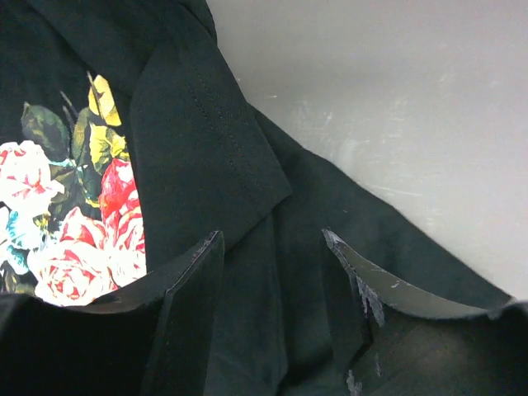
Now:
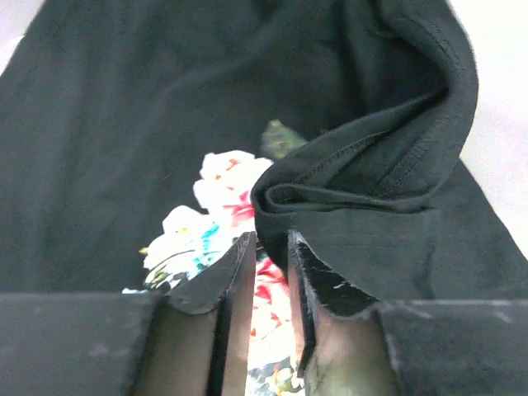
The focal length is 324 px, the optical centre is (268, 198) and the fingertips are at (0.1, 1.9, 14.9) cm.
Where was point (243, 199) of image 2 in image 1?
[27, 183]
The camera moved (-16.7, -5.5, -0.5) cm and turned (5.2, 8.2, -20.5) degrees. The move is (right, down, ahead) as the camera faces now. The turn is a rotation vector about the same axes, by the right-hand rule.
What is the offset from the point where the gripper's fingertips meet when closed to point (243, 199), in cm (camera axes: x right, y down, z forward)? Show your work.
Match in image 1: (27, 183)
Lens distortion: small
With the camera's turn undone = (27, 183) rotated by (-5.2, -8.2, 20.5) degrees = (-31, 110)
Disparity in x = -31 - 243 = -274 px
Pixels from centre = -31 - 268 = -299 px
Depth = (focal length * move right - pixels from centre * move ahead) / disparity = (324 * (-16.7) - (-299) * (-0.5)) / (-274) = (-5410.8 - 149.5) / (-274) = -5560.3 / (-274) = 20.3 cm
Right of the camera = (x - centre x) * depth / focal length = (243 - 268) * 20.3 / 324 = -1.6 cm
Down from the camera = (y - centre y) * depth / focal length = (199 - 198) * 20.3 / 324 = 0.1 cm
From the fingertips = (right, down, depth) - fingertips = (-1.6, 0.1, 20.3) - (0.1, 1.9, 14.9) = (-1.7, -1.8, 5.4) cm
Between the fingers? no
